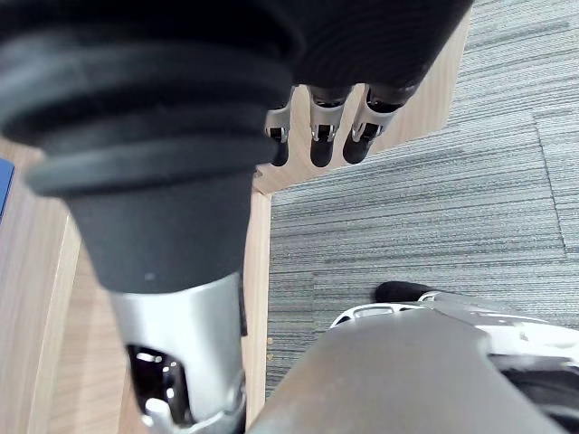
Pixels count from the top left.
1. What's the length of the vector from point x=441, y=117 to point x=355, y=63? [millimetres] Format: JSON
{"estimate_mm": 615}
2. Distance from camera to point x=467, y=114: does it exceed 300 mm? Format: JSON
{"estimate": true}
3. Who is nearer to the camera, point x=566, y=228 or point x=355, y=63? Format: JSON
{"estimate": "point x=355, y=63"}
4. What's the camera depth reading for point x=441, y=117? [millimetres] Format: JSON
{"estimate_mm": 563}
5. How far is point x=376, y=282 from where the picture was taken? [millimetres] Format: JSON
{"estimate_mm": 595}
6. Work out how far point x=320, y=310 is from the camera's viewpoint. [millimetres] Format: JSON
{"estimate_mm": 624}
